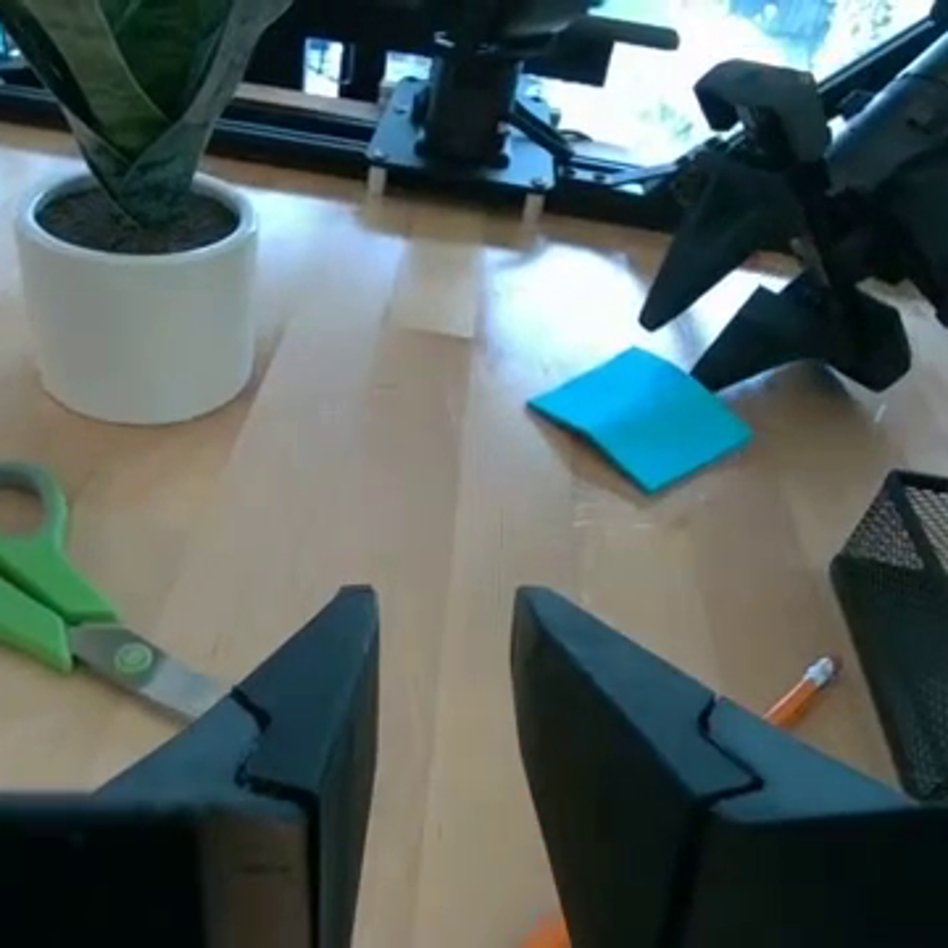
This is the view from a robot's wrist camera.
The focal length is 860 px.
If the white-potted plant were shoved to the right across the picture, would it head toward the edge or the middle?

The middle

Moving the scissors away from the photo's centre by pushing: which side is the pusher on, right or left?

Right

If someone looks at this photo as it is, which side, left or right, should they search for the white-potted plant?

Left

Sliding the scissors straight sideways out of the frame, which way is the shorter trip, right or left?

Left

